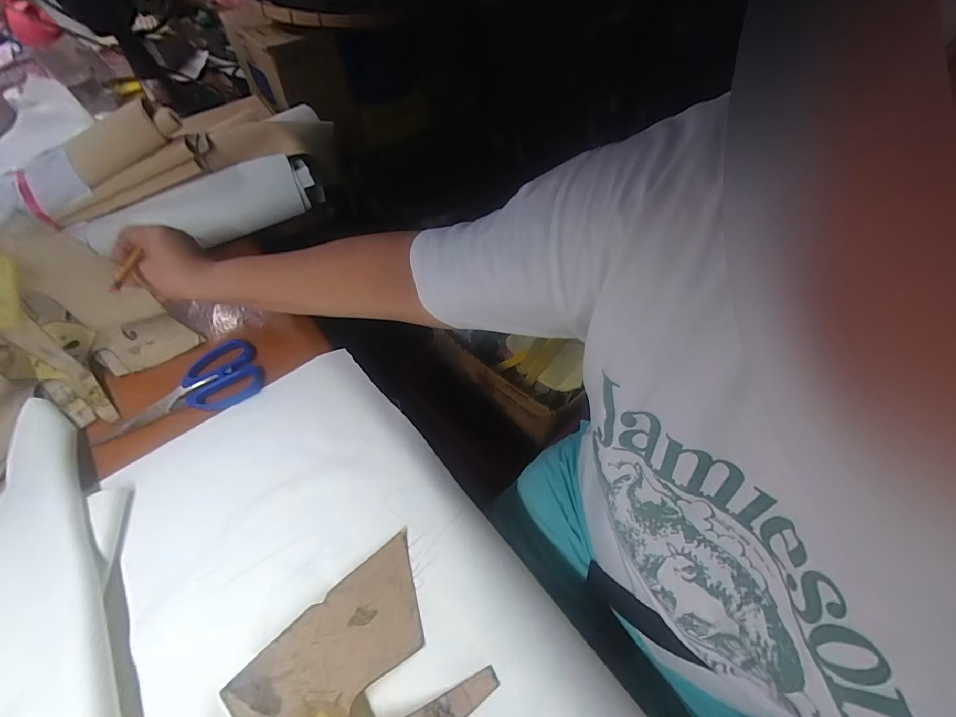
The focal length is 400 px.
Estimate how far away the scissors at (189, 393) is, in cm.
43.8
